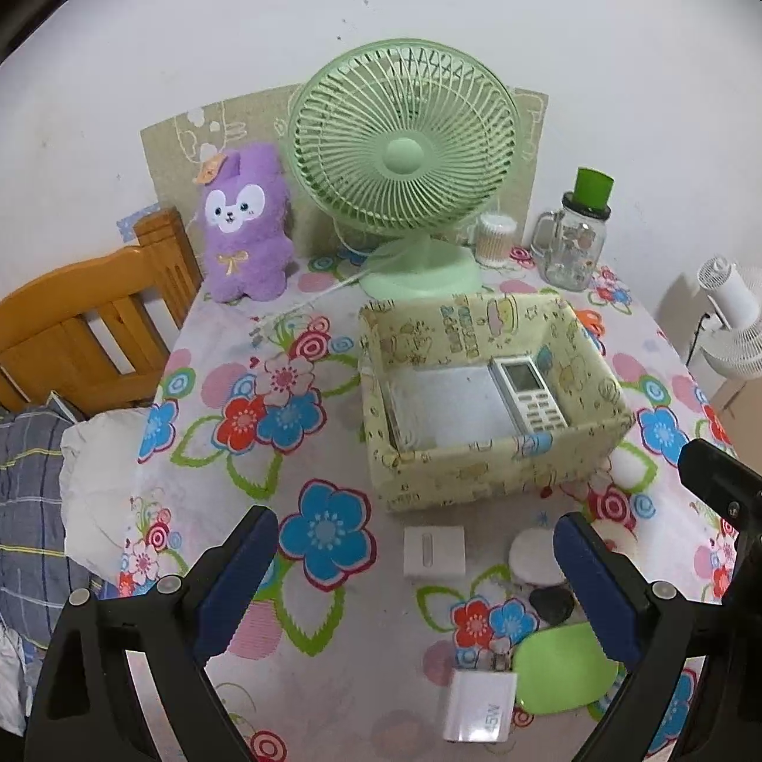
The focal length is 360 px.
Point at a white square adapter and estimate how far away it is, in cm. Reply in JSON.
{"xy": [431, 550], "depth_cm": 25.1}
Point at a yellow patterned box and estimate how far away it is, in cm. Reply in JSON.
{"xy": [498, 463], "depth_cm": 22.8}
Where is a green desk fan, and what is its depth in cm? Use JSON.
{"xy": [403, 157], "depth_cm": 25.0}
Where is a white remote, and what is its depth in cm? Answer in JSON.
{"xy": [529, 393], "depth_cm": 33.4}
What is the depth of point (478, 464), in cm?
22.2
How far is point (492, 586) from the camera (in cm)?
25.6
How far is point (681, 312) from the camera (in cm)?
75.4
